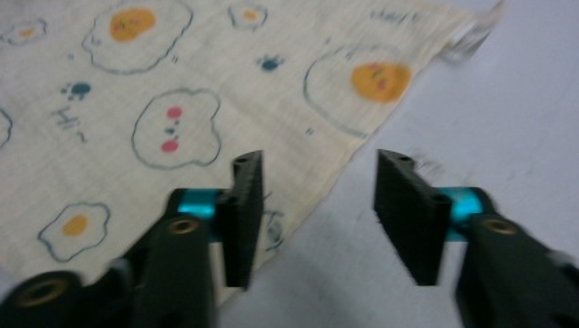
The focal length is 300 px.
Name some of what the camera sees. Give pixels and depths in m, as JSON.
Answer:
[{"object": "cloth", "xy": [170, 103], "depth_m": 0.172}]

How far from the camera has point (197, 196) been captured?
0.265 ft

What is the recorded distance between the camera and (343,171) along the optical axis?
5.82 inches

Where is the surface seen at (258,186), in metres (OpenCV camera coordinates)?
(-0.010, 0.007, 0.096)

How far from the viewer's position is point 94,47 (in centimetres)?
20.0

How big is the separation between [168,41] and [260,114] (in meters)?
0.093

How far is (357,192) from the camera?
0.142 meters

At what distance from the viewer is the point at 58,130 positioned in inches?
6.40

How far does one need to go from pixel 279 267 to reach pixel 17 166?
144 mm

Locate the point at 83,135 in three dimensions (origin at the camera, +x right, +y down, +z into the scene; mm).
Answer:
(-112, -15, 160)

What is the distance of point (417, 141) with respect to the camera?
157 mm

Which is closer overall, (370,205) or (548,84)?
(370,205)

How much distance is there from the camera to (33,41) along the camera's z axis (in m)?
0.203

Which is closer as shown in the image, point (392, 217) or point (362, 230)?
point (392, 217)

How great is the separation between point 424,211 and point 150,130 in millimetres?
144

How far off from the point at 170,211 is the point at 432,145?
0.438ft

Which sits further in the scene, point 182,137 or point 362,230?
point 182,137

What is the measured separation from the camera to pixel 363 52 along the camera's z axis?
0.194 meters
